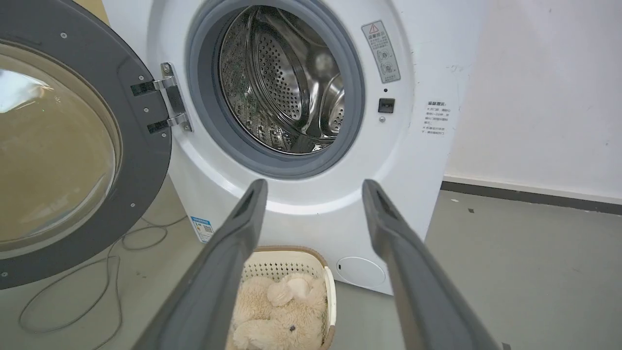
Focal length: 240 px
Under 100 centimetres from the camera, pixel (321,249)?
Yes
The cream laundry basket seen at (330,287) to the beige plush toy seen at (277,316), how far? I need it in cm. Leave out the unit.
11.5
how about the beige plush toy seen at (277,316), is it farther than 20 centimetres from the camera
Yes
What distance separates the white washing machine seen at (413,160) from the pale wall seen at (544,87)? I need it in cm. Leave out the unit.
61.2
which is deeper the white washing machine seen at (413,160) or the cream laundry basket seen at (330,287)
cream laundry basket
Which is further into the scene, pixel (291,305) or the pale wall seen at (544,87)?
pale wall seen at (544,87)
